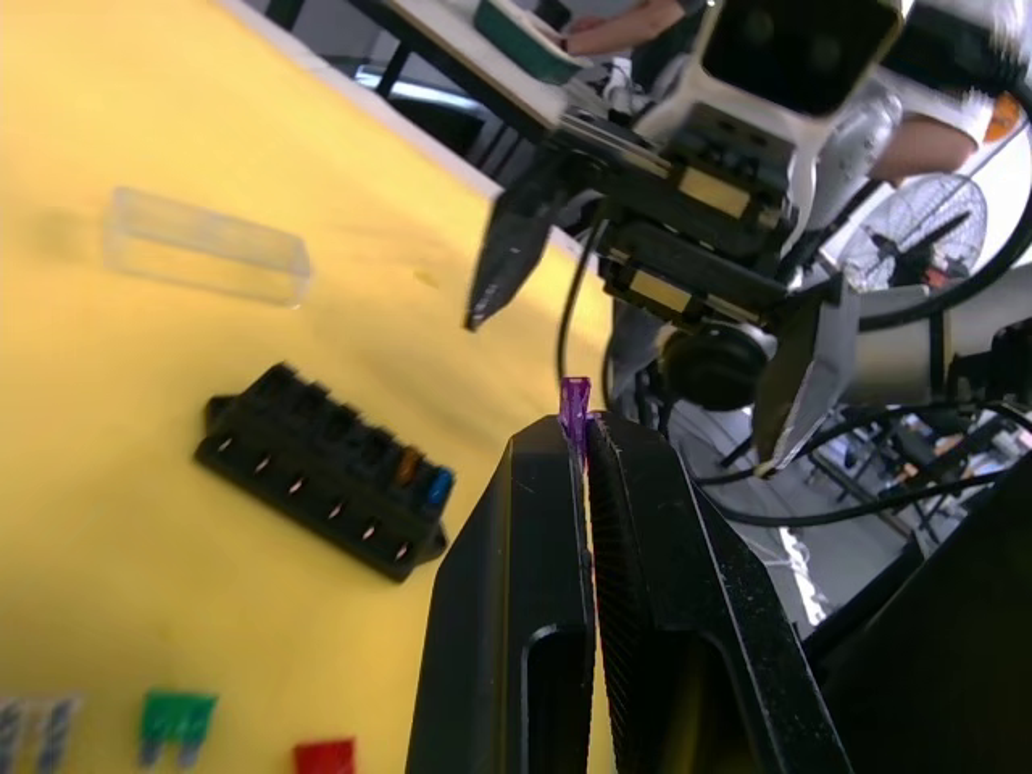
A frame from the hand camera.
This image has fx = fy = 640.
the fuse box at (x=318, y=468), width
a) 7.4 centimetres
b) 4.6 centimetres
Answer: b
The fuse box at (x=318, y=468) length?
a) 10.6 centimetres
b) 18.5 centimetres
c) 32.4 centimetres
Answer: a
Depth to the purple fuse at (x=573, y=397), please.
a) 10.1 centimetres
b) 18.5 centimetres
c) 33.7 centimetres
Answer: a
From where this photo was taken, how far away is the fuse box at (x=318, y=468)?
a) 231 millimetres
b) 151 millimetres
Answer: a
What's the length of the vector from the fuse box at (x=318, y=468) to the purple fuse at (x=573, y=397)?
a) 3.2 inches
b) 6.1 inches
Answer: b
